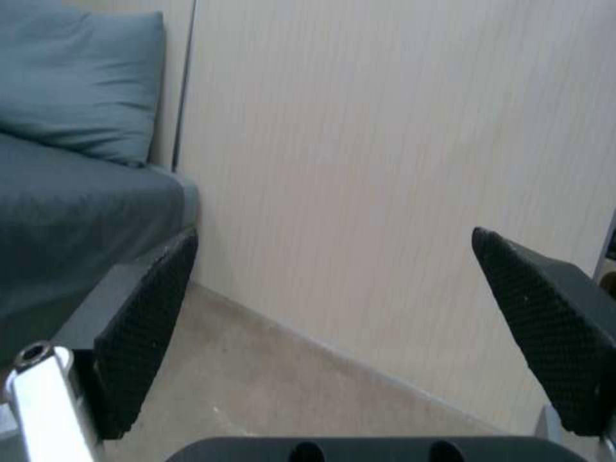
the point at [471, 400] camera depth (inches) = 38.0
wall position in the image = [333, 238]
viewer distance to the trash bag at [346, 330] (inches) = No trash bag visible
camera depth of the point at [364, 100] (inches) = 37.1
